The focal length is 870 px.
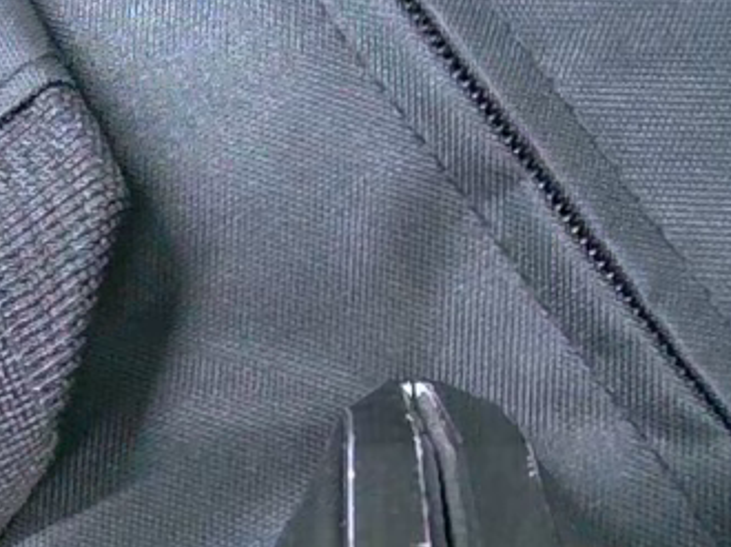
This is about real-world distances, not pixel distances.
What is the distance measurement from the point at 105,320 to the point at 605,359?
58mm

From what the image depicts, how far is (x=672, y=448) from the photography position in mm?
92

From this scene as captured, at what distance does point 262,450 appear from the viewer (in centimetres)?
10.0

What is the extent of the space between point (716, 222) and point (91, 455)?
76 millimetres

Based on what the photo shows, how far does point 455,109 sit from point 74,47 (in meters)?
0.05

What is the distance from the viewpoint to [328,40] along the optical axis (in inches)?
4.23

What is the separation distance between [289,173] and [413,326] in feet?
0.08

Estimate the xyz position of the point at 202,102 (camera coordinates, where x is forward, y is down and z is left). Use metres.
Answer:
(0.108, -0.021, 0.020)

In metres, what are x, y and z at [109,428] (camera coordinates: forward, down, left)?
(0.102, 0.019, 0.031)

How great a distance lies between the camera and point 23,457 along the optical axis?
0.318ft

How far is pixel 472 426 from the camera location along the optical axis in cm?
7.8

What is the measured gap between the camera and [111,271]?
10.5 centimetres

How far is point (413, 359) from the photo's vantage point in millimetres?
99

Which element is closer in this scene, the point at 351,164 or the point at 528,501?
the point at 528,501

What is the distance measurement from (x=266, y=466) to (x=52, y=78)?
53 millimetres

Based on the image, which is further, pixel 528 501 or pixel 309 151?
pixel 309 151

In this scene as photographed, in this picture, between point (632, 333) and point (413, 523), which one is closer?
point (413, 523)

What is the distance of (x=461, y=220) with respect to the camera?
10.1cm

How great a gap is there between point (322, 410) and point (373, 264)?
18 millimetres

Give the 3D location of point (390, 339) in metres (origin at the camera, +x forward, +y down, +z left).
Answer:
(0.099, 0.008, -0.003)

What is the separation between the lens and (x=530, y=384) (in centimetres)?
9.6
